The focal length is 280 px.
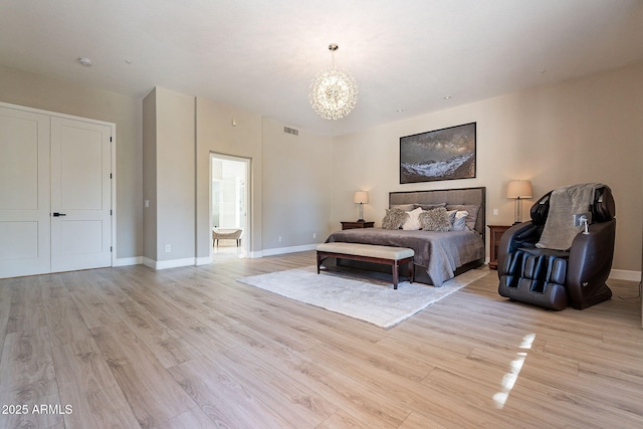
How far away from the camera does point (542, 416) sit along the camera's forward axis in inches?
50.9

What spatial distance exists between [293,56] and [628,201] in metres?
4.87

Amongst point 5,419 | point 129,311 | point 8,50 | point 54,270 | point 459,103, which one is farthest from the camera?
point 459,103

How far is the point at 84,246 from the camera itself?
4652 millimetres

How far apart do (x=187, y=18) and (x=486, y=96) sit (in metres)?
4.70

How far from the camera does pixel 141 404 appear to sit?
4.55 feet

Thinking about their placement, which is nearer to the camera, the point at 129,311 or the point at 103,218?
the point at 129,311

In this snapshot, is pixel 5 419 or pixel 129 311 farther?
pixel 129 311

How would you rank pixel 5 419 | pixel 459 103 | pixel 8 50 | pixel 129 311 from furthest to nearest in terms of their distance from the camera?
pixel 459 103, pixel 8 50, pixel 129 311, pixel 5 419

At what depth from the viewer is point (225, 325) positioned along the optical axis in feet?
7.88

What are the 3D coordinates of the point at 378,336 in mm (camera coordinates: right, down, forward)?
(432, 926, 2166)

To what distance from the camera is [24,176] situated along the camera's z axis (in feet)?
13.5

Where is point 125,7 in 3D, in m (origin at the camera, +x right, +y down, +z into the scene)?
(-1.90, -2.01, 2.76)

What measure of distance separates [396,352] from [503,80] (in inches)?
173

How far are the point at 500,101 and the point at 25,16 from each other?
6.45m

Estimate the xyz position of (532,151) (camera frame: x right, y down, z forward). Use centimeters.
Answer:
(344, -103, 462)

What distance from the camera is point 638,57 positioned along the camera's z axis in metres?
3.64

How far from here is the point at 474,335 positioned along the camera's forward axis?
7.14ft

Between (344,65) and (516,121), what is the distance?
10.3ft

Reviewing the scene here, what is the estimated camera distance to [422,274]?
368 cm

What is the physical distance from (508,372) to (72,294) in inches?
167

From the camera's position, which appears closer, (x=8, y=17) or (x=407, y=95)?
(x=8, y=17)

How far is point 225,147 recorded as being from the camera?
548 centimetres
